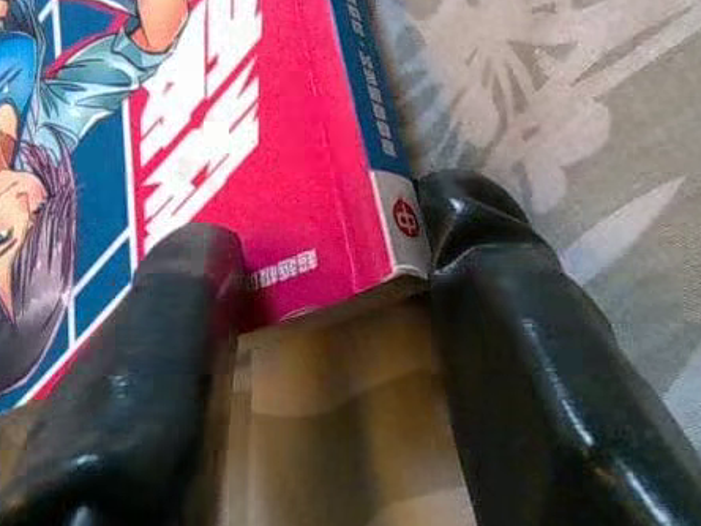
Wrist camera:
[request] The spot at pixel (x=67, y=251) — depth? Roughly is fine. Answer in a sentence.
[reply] The distance from the camera to the spot at pixel (x=67, y=251) is 14 cm.
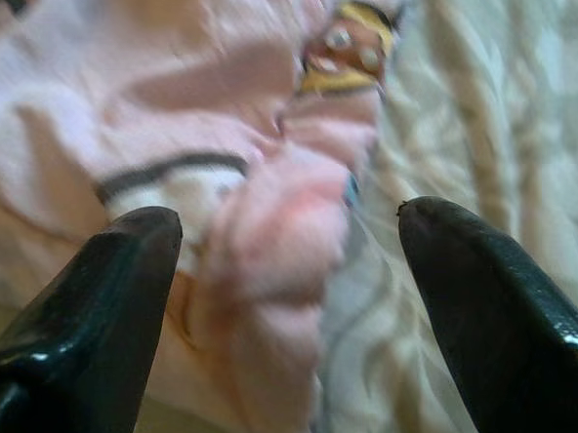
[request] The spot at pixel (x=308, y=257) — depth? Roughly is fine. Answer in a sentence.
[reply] The distance from the camera to the spot at pixel (x=308, y=257) is 12 cm.
